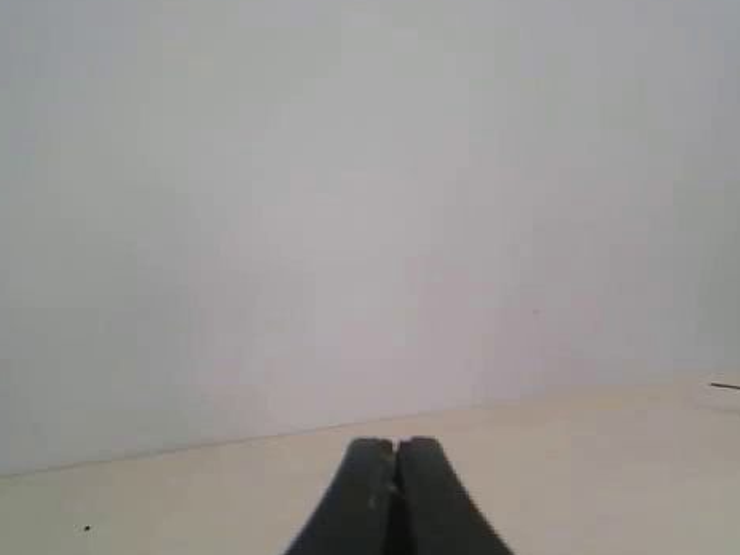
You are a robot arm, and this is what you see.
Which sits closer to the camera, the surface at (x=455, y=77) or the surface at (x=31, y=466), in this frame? The surface at (x=455, y=77)
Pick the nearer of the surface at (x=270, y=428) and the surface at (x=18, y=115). The surface at (x=18, y=115)
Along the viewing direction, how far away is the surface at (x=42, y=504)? Around 25.9 inches
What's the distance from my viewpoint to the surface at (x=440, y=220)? Around 24.6 inches
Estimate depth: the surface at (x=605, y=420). Around 24.2 inches
